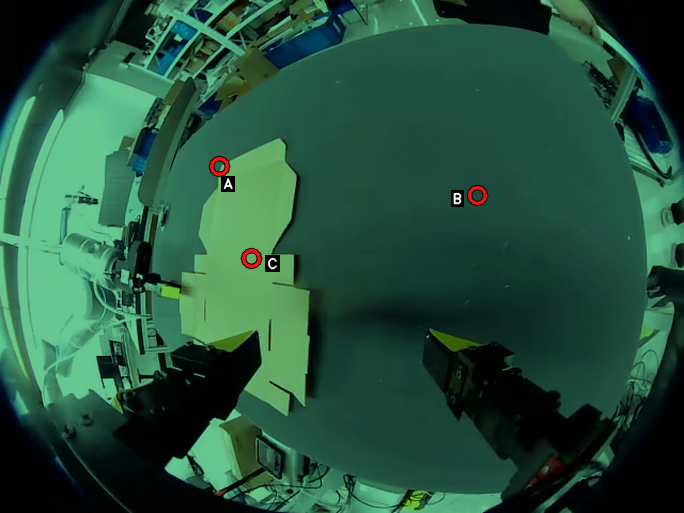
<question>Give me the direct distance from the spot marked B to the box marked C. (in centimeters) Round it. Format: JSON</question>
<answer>{"result_cm": 29}</answer>
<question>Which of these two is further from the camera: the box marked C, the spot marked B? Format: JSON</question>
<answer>{"result": "box marked C"}</answer>
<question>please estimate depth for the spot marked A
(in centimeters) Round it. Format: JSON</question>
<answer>{"result_cm": 41}</answer>
